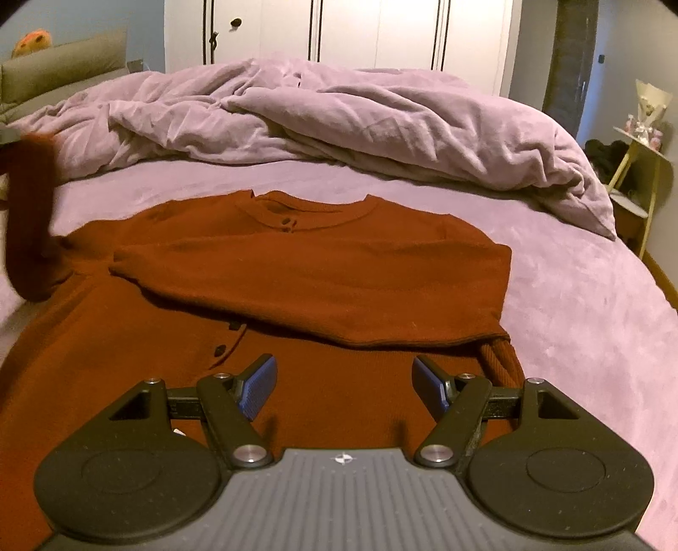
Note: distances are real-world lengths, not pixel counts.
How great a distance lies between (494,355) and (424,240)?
158mm

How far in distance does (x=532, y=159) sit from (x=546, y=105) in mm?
3457

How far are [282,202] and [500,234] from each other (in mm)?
281

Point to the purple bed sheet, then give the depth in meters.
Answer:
[571, 321], 0.255 meters

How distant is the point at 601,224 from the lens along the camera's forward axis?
0.391 metres

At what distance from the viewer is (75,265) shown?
0.276m

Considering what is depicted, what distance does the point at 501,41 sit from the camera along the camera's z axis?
52.22 inches

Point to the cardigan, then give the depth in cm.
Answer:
(296,271), 27.8 cm

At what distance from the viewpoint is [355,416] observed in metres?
0.182

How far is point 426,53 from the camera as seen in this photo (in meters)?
1.516

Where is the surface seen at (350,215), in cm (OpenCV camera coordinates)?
(0.9, -8.4, 37.0)

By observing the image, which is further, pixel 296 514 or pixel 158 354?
pixel 158 354

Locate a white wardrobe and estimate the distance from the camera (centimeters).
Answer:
(339, 30), 149.9 centimeters

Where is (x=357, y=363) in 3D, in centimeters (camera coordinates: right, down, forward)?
(1.0, 5.3, 21.5)

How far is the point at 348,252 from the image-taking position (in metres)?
0.301

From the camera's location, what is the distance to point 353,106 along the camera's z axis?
48.9 cm

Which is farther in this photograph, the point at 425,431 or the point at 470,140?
the point at 470,140

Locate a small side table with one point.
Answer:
(639, 169)

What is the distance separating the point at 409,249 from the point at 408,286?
48mm

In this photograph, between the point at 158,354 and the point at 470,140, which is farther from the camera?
the point at 470,140

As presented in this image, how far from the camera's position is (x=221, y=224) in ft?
1.133
